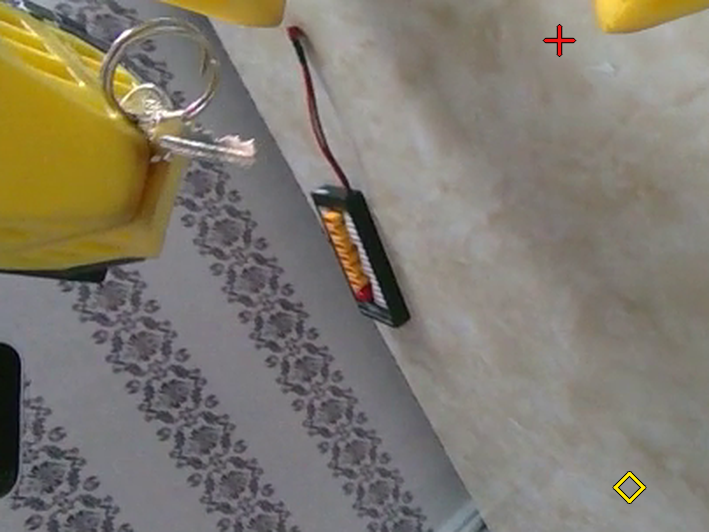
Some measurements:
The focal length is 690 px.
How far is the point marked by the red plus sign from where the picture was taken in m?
About 0.349 meters
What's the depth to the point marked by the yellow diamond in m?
About 0.518 meters
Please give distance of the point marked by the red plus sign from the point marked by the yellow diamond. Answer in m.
About 0.353 meters
